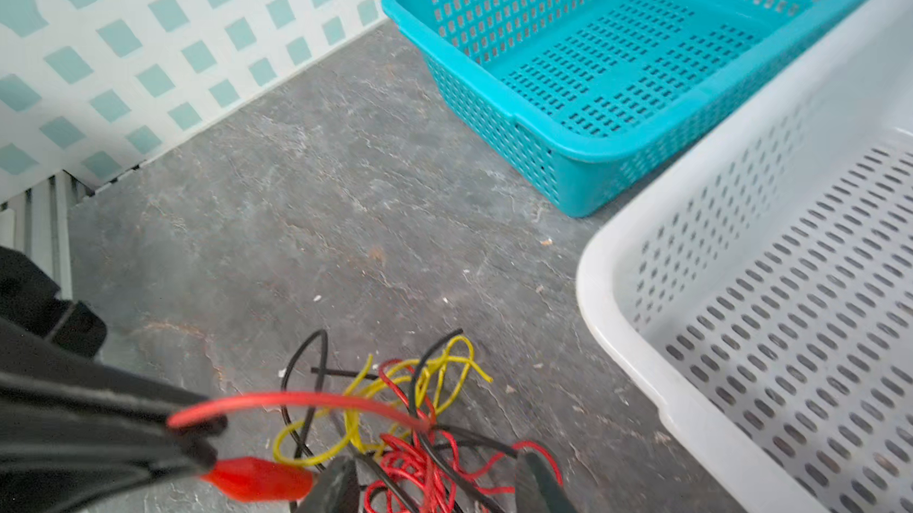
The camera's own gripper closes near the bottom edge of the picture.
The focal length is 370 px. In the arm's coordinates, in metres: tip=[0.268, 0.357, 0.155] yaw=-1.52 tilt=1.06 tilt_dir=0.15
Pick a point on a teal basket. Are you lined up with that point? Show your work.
Teal basket: at (592, 62)
Where the gripper would land if lowered straight down: (475, 507)
Gap right in the image ≈ 0.146 m
Gap up in the image ≈ 0.360 m
Image right, in the arm's axes = (cos(yaw), sin(yaw)) = (cos(-1.52), sin(-1.52)) = (0.051, -0.999)
Image up, in the arm's axes = (-sin(yaw), cos(yaw)) = (0.999, 0.051)
Move = gap right * image right + gap up * image up = 0.146 * (0.051, -0.999) + 0.360 * (0.999, 0.051) = (0.367, -0.127) m
Target = tip + move = (0.268, 0.357) + (0.367, -0.127) = (0.635, 0.230) m
Length of the move = sqrt(0.367^2 + (-0.127)^2) = 0.388 m
Lined up (within 0.02 m)? 0.388 >= 0.02, so no
